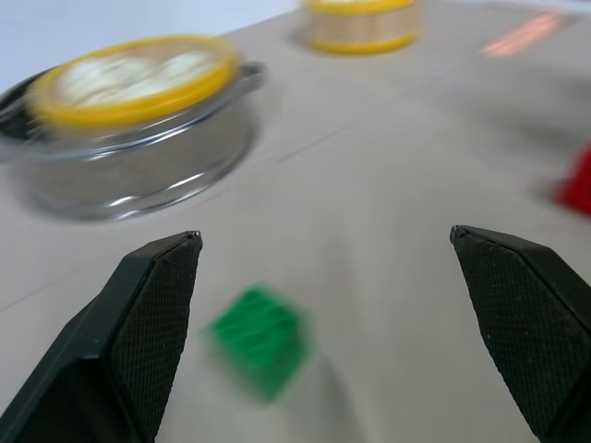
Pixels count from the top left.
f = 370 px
the spot at pixel (48,357) vs the spot at pixel (352,132) farther - the spot at pixel (352,132)
distance camera to the spot at pixel (485,297) - 3.4 inches
the spot at pixel (405,27) camera range - 18.0 inches
point-to-point distance the spot at pixel (485,297)–the spot at pixel (378,332) - 4.1 inches
the spot at pixel (378,332) vs the spot at pixel (85,195) nearer - the spot at pixel (378,332)
real distance the spot at pixel (352,132) to the spot at pixel (169,101) - 6.5 inches
the spot at pixel (85,195) to the spot at pixel (48,357) dist - 9.8 inches
depth at the spot at pixel (169,101) - 9.8 inches
